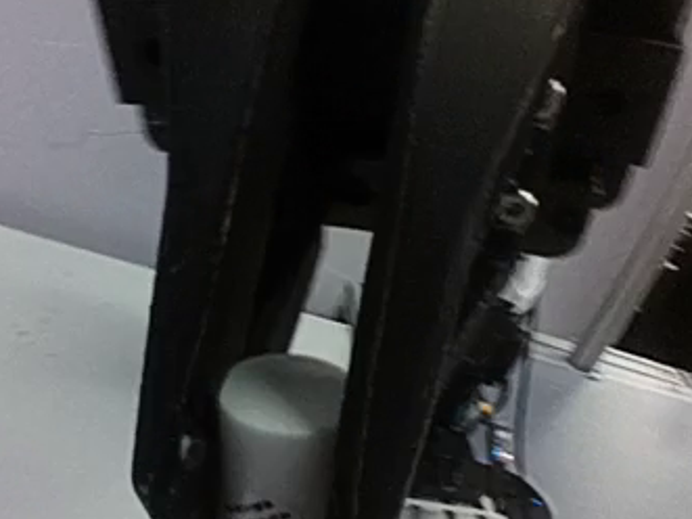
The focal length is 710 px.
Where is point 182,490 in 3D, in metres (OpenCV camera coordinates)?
(-0.017, 0.025, 0.072)

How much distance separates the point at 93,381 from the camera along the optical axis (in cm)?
52.1

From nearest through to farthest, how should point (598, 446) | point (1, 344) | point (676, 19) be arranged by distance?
point (676, 19) < point (1, 344) < point (598, 446)

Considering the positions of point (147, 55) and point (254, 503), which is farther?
point (147, 55)

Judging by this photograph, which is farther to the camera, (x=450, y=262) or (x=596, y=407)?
(x=596, y=407)

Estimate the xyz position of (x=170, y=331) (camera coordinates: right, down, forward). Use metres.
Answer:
(-0.018, 0.008, 0.073)

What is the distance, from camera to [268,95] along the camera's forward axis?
83 mm

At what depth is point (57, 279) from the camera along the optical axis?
61.9cm

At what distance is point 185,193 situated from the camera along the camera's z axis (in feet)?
0.250

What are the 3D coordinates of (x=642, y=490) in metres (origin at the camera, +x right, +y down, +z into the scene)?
(0.308, 0.233, 0.664)

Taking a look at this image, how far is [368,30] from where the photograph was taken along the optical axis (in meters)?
0.106

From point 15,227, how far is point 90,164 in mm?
111

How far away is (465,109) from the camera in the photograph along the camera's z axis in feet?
0.250

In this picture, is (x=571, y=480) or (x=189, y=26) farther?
(x=571, y=480)

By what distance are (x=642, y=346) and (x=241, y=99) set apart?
1.733 metres

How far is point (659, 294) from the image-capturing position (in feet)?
5.273

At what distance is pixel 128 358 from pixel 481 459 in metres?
0.315

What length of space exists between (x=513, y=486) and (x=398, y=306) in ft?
1.864

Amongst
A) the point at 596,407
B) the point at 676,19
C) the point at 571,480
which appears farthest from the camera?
the point at 596,407

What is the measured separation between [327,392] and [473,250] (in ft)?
0.072

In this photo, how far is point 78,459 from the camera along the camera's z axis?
449mm

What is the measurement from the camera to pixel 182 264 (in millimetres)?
74
